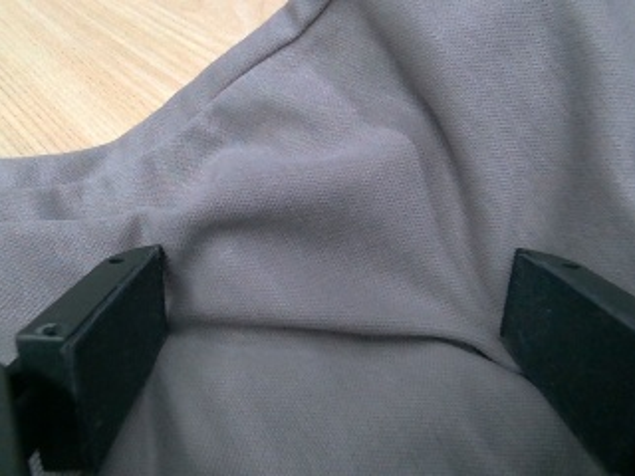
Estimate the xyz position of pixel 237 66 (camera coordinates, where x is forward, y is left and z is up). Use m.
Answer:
(0.124, 0.023, 0.050)

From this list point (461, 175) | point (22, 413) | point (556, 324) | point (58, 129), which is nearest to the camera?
point (22, 413)

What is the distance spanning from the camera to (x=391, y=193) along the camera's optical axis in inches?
3.92

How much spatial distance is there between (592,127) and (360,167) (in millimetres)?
51

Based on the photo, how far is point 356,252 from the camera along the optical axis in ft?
0.328

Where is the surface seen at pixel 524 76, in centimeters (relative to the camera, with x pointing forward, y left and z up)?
(10.1, -4.7, 3.7)

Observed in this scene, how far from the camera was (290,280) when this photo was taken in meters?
0.098

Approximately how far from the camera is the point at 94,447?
6.6cm

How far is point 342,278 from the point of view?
0.324 ft

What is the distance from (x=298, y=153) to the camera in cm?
10.8

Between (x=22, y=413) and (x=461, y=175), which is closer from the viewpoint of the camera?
(x=22, y=413)

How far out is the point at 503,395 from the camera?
0.091 meters

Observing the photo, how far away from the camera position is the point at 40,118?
0.451 feet

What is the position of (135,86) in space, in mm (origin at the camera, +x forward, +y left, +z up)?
(146, 64, 53)

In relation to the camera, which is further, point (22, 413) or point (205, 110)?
point (205, 110)

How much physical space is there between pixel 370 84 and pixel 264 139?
0.033m

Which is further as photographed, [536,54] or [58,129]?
[58,129]

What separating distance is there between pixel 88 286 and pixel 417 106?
88mm

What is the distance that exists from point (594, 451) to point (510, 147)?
0.204 ft

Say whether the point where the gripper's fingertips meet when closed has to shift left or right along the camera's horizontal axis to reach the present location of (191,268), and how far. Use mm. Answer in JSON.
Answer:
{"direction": "left", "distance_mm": 31}

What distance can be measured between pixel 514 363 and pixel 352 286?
0.038 metres

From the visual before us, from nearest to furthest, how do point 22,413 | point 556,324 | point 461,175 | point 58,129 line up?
point 22,413 → point 556,324 → point 461,175 → point 58,129

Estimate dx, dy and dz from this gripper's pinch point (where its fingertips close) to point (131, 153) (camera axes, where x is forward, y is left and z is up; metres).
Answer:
(0.003, 0.053, 0.032)

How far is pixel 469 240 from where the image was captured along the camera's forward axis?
102 mm

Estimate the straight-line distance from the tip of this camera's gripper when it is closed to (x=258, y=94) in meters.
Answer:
0.050

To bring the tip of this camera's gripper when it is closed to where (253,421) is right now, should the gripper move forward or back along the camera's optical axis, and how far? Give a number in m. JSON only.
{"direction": "back", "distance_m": 0.027}
